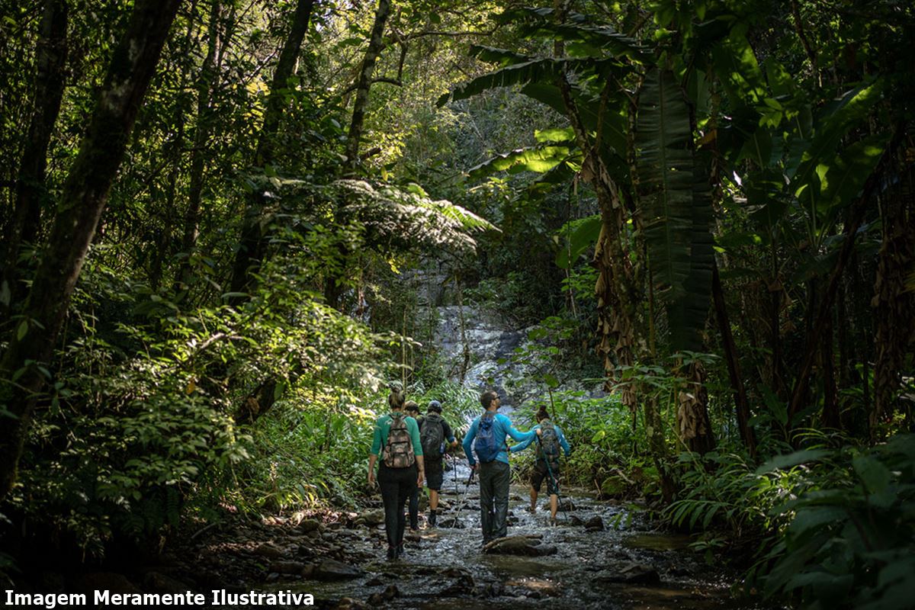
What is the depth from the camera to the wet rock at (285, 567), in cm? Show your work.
Edges: (270, 565), (304, 568)
Physical size across the view ≈ 30.9 cm
Size in pixels = √((304 - 270)² + (568 - 565)²) = 34 px
Focal length ≈ 670 px
Distance = focal length · physical size / size in pixels = 670 · 30.9 / 34 = 608.9 cm
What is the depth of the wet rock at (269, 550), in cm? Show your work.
Edges: (256, 545), (284, 556)
Physical size across the view ≈ 29.0 cm
Size in pixels = √((284 - 256)² + (556 - 545)²) = 30 px
Distance = focal length · physical size / size in pixels = 670 · 29.0 / 30 = 647.7 cm
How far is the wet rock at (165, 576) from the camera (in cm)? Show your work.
Edges: (144, 581), (187, 584)
Physical size across the view ≈ 32.8 cm
Size in pixels = √((187 - 144)² + (584 - 581)²) = 43 px
Distance = focal length · physical size / size in pixels = 670 · 32.8 / 43 = 511.1 cm
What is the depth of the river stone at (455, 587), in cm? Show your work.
Edges: (440, 593), (474, 584)
Physical size across the view ≈ 29.6 cm
Size in pixels = √((474 - 440)² + (593 - 584)²) = 35 px
Distance = focal length · physical size / size in pixels = 670 · 29.6 / 35 = 566.6 cm
